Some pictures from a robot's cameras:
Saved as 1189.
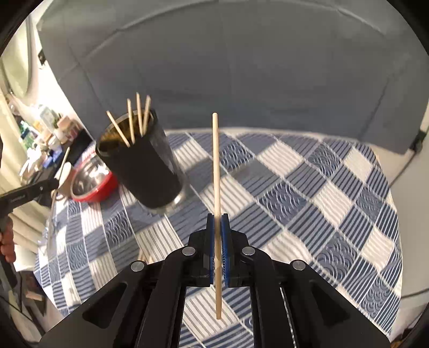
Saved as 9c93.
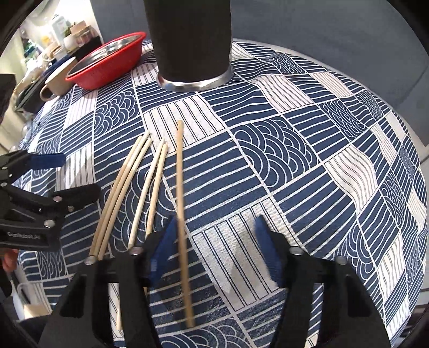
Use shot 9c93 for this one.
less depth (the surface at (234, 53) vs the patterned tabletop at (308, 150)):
The patterned tabletop at (308, 150).
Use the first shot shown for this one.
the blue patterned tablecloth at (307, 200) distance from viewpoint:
27 cm.
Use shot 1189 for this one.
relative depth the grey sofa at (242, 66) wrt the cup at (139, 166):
5 cm.
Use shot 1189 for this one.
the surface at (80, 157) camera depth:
49 cm.
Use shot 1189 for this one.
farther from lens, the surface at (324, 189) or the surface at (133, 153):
The surface at (324, 189).
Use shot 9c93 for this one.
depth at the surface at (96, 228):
12 cm.
